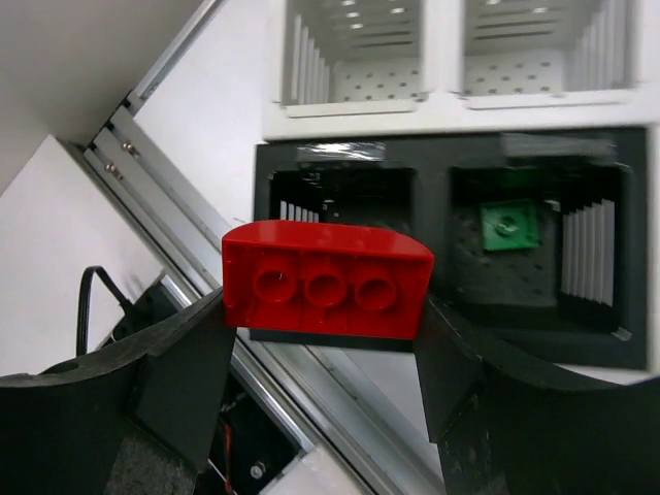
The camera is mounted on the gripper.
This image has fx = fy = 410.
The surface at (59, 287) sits 39.7 centimetres from the camera.
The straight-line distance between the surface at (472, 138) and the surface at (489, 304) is 13.0 centimetres.
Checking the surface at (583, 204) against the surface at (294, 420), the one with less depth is the surface at (583, 204).
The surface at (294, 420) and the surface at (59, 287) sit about 26.8 centimetres from each other.
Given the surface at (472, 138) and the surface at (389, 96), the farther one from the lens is the surface at (389, 96).
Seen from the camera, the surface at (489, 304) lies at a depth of 27.6 centimetres.
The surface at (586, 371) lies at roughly 17.9 centimetres from the camera.
